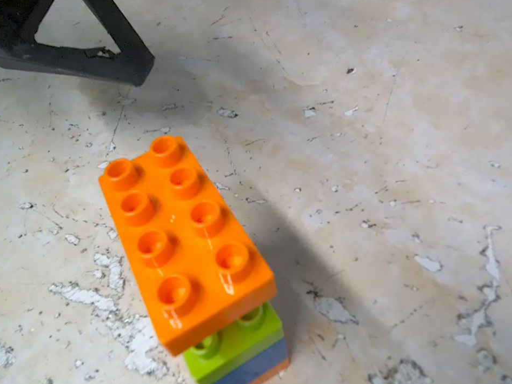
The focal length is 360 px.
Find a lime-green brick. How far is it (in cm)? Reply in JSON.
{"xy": [252, 333], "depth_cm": 11.1}
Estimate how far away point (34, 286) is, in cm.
18.4
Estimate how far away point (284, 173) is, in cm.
19.6
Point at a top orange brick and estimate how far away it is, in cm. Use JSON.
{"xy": [205, 279], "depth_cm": 9.1}
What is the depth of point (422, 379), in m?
0.131
